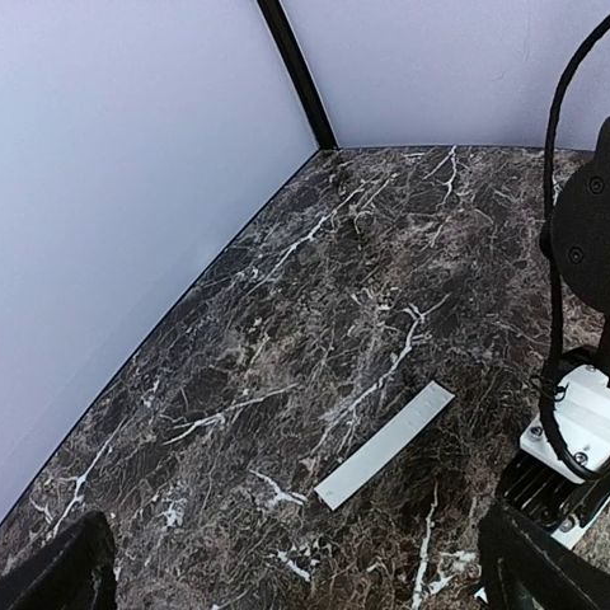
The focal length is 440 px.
In the left-right direction, the cover strip at pixel [385, 445] is displaced from the claw by 8.3 centimeters right.
Along where the gripper points, the separation between its tips and the cover strip at pixel [385, 445] is 22.6 centimeters.
